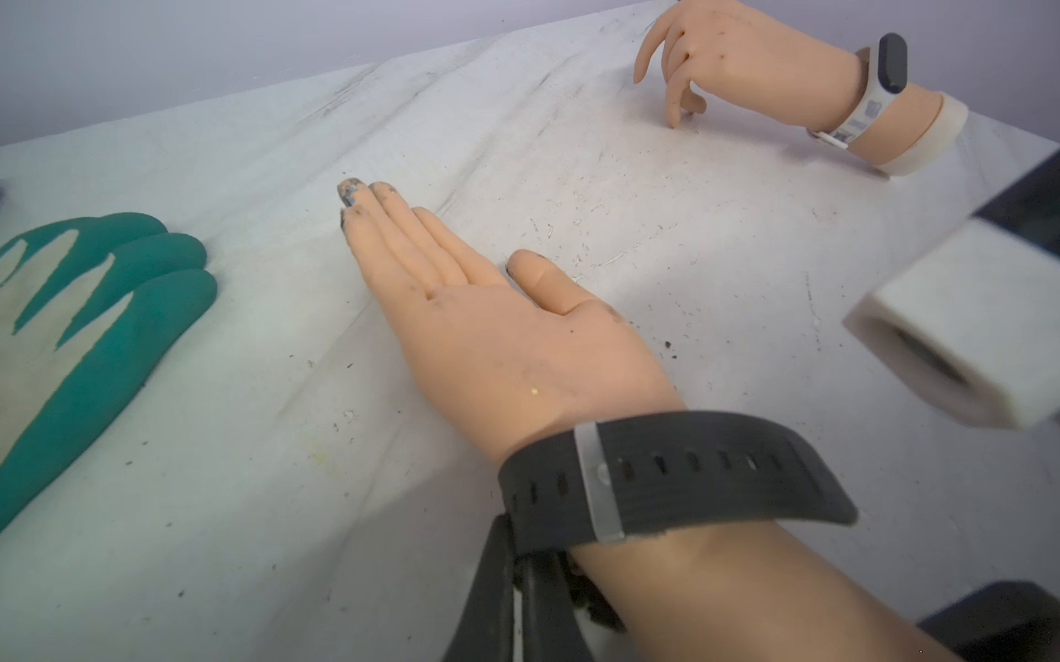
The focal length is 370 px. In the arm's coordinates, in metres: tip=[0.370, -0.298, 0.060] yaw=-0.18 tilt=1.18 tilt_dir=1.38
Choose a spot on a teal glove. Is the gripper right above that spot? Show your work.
Teal glove: pixel (108, 286)
Where the gripper would land: (522, 535)
Gap right in the image ≈ -0.177 m
Gap up in the image ≈ 0.091 m
Image right, in the arm's axes = (cos(yaw), sin(yaw)) = (cos(-0.18), sin(-0.18)) = (0.984, -0.179)
Image up, in the arm's axes = (-sin(yaw), cos(yaw)) = (0.179, 0.984)
Move = gap right * image right + gap up * image up = -0.177 * (0.984, -0.179) + 0.091 * (0.179, 0.984) = (-0.158, 0.121) m
Goal = tip + move = (0.370, -0.298) + (-0.158, 0.121) = (0.212, -0.177) m
Length of the move = sqrt((-0.158)^2 + 0.121^2) = 0.199 m
Lined up (within 0.02 m)? 0.199 >= 0.02, so no
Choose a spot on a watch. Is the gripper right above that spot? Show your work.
Watch: pixel (889, 53)
Where the gripper would land: (522, 535)
Gap right in the image ≈ 0.226 m
Gap up in the image ≈ 0.245 m
Image right, in the arm's axes = (cos(yaw), sin(yaw)) = (cos(-0.18), sin(-0.18)) = (0.984, -0.179)
Image up, in the arm's axes = (-sin(yaw), cos(yaw)) = (0.179, 0.984)
Move = gap right * image right + gap up * image up = 0.226 * (0.984, -0.179) + 0.245 * (0.179, 0.984) = (0.266, 0.201) m
Goal = tip + move = (0.370, -0.298) + (0.266, 0.201) = (0.636, -0.097) m
Length of the move = sqrt(0.266^2 + 0.201^2) = 0.333 m
Lined up (within 0.02 m)? 0.333 >= 0.02, so no
